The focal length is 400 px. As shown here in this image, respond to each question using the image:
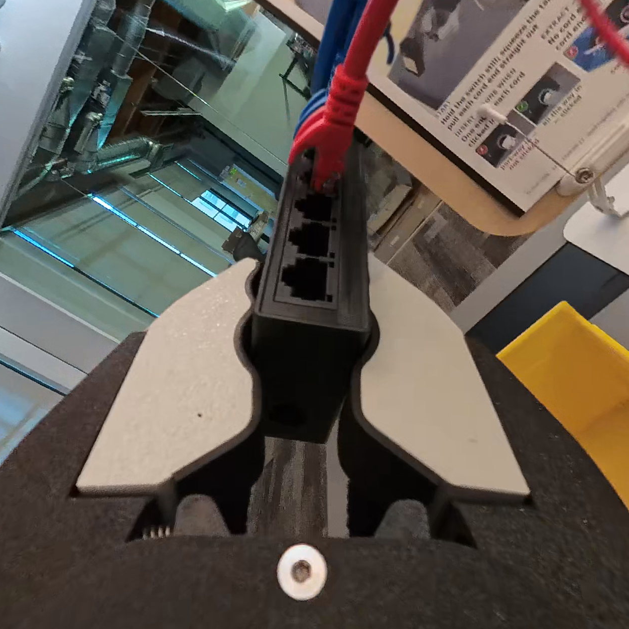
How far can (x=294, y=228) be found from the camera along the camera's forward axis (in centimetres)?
10.0

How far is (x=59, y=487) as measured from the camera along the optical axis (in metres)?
0.063

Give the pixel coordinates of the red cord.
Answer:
(339,114)

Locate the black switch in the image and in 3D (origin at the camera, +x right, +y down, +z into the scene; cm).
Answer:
[313,276], at (0.0, -1.0, 9.5)

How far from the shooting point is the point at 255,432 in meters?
0.073

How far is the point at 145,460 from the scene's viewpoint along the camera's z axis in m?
0.067

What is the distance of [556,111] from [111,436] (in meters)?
0.369

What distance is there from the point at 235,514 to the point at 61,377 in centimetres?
232.8

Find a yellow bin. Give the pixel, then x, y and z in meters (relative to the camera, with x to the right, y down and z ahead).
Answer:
(598, 422), at (0.229, 0.085, 0.340)

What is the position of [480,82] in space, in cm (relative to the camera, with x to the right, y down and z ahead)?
(13.3, -18.9, 31.6)

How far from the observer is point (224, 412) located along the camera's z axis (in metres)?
0.075

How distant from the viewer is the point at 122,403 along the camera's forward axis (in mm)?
76

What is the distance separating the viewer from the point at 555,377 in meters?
0.326

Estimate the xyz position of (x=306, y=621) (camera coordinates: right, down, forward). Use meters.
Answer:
(-0.001, 0.034, 0.048)

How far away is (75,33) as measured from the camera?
2.224 m
